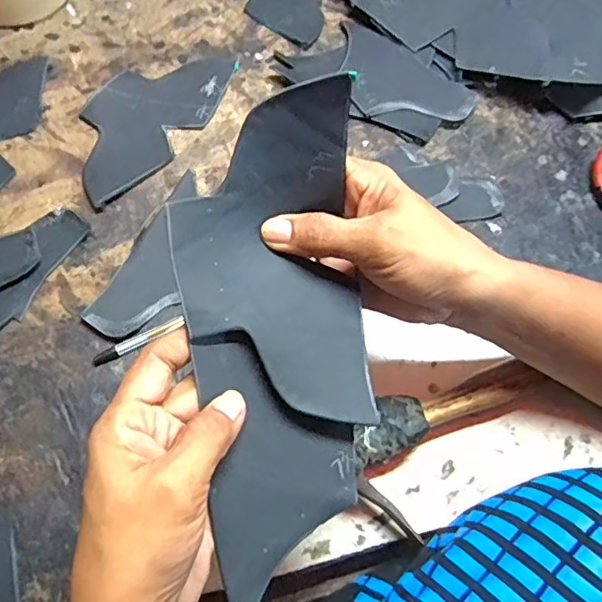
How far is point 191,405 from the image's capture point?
0.266 meters

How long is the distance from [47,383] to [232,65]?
0.320m

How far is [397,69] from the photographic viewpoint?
20.14 inches

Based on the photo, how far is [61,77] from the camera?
1.633ft

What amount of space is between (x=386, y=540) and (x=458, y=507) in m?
0.050

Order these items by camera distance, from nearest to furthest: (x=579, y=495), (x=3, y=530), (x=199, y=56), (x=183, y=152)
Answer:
(x=579, y=495)
(x=3, y=530)
(x=183, y=152)
(x=199, y=56)

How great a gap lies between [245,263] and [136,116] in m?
0.271

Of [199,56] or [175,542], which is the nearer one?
[175,542]

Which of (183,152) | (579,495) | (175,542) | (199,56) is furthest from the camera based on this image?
(199,56)

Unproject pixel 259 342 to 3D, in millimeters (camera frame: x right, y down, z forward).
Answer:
(-20, 20, 274)

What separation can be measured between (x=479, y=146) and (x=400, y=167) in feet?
0.245

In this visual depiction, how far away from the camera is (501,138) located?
502mm

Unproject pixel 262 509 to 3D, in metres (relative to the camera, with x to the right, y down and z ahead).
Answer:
(-0.019, 0.099, 0.268)

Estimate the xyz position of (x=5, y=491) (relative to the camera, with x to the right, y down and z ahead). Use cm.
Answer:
(-18.9, 12.2, 35.3)

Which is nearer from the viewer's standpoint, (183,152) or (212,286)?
(212,286)

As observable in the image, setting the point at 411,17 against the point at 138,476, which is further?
the point at 411,17

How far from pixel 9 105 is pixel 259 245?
1.087 feet

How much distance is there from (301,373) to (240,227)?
0.255 feet

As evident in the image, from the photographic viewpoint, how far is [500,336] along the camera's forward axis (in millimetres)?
320

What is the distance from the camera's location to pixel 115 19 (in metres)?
0.531

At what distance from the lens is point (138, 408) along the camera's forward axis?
24.3 cm

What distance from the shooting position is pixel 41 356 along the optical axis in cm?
39.3

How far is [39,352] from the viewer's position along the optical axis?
39.4 centimetres
